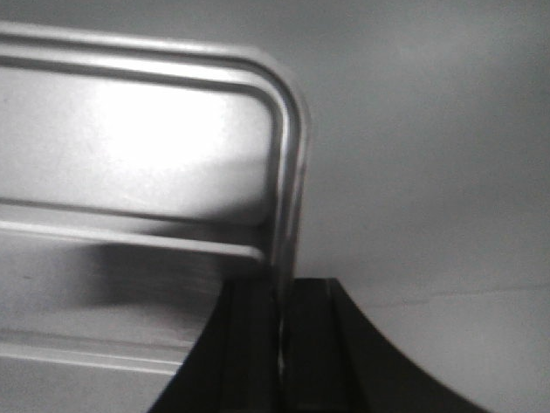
depth of the tray at column 127, row 154
(in centimeters)
=> 12.2 cm
How far does point column 36, row 53 lie from the point of view of this shot, in centimeters?
=> 11.3 cm
Can you tell how far point column 70, row 203 is from the camera, in centimeters?
=> 12.6 cm
Tell me the distance from the viewpoint to point column 234, row 50. (in centimeters)
=> 10.8 cm
